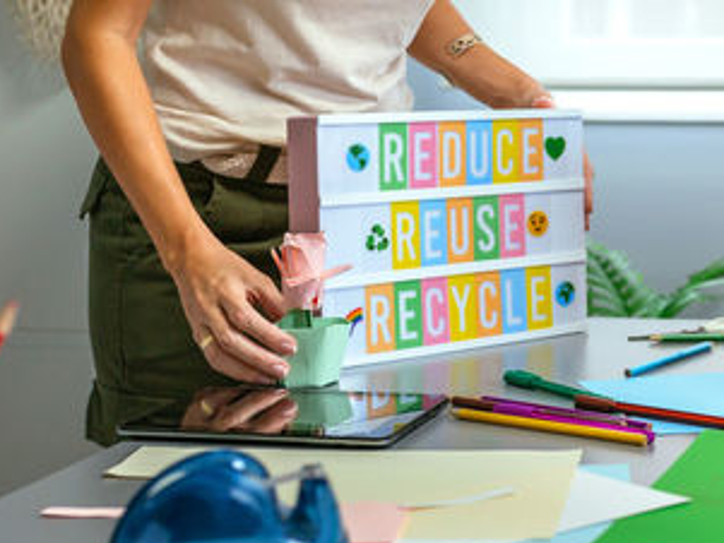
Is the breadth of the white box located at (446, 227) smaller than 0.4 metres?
Yes.
